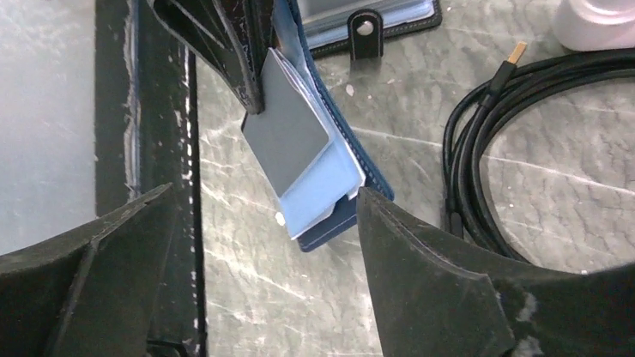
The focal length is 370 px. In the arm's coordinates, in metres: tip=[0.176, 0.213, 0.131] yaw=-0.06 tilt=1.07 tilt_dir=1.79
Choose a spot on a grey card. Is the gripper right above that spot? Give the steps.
Grey card: pixel (286, 130)
Going straight down, the gripper lands at: (306, 197)
Error right in the picture ~ -0.007 m
Error up in the picture ~ 0.034 m
Picture right, in the arm's axes = (cos(yaw), sin(yaw)) = (cos(-0.06), sin(-0.06)) = (0.998, -0.060)
Picture up, in the arm's axes = (-sin(yaw), cos(yaw)) = (0.060, 0.998)
Move = error right * picture right + error up * picture up = -0.007 * (0.998, -0.060) + 0.034 * (0.060, 0.998) = (-0.005, 0.034) m
Goal = tip + move = (0.176, 0.213) + (-0.005, 0.034) = (0.171, 0.247) m
Distance to move = sqrt((-0.005)**2 + 0.034**2) = 0.034 m
Lined up (within 0.02 m)? 0.034 >= 0.02, so no
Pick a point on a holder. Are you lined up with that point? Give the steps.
Holder: pixel (328, 232)
Going straight down, the gripper lands at: (306, 197)
Error right in the picture ~ 0.004 m
Error up in the picture ~ -0.019 m
Picture right, in the arm's axes = (cos(yaw), sin(yaw)) = (cos(-0.06), sin(-0.06)) = (0.998, -0.060)
Picture up, in the arm's axes = (-sin(yaw), cos(yaw)) = (0.060, 0.998)
Move = error right * picture right + error up * picture up = 0.004 * (0.998, -0.060) + (-0.019) * (0.060, 0.998) = (0.003, -0.019) m
Goal = tip + move = (0.176, 0.213) + (0.003, -0.019) = (0.179, 0.194) m
Distance to move = sqrt(0.003**2 + (-0.019)**2) = 0.019 m
Lined up (within 0.02 m)? 0.019 < 0.02, so yes
